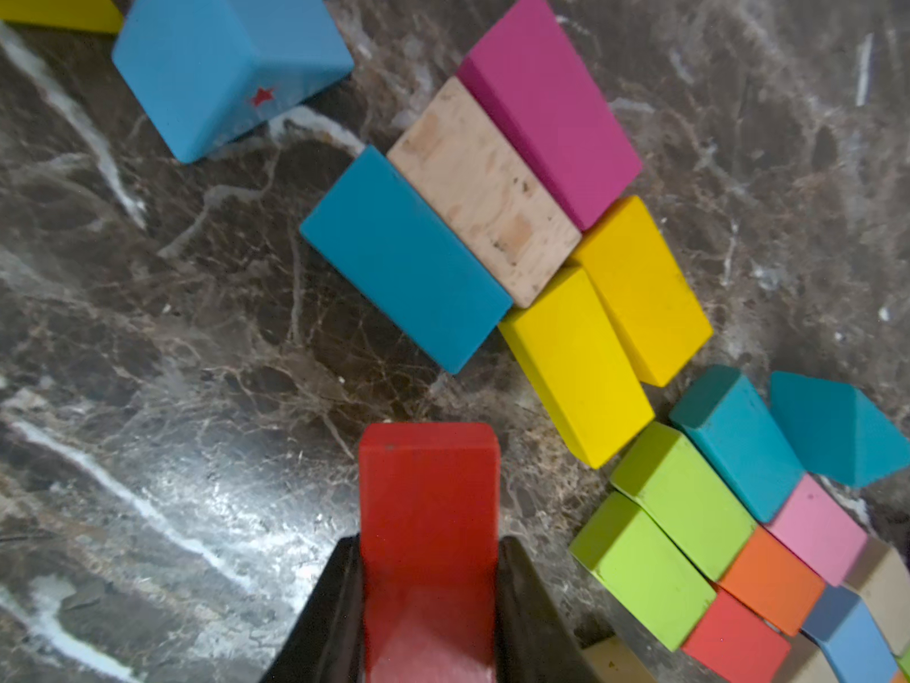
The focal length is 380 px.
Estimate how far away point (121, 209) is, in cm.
10.2
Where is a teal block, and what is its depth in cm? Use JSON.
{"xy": [720, 414], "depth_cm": 14.6}
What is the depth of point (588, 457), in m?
0.13
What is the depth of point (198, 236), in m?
0.11
